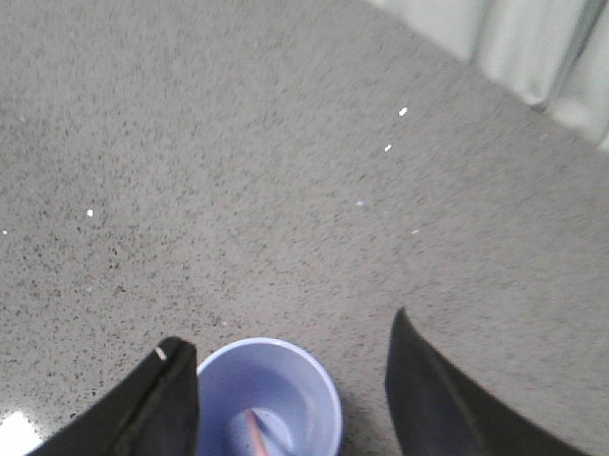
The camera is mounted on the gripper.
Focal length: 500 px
Q1. How much do I need to move up or down, in my own frame, to center the gripper on the blue cup? Use millimeters.
A1. Down: 110 mm.

Q2. By how much should the gripper move forward to bring its tips level with the blue cup? Use millimeters.
A2. 147 mm.

Q3. Find the left/right offset of the blue cup relative to the tips of the gripper. Use millimeters.
A3. Left: 12 mm.

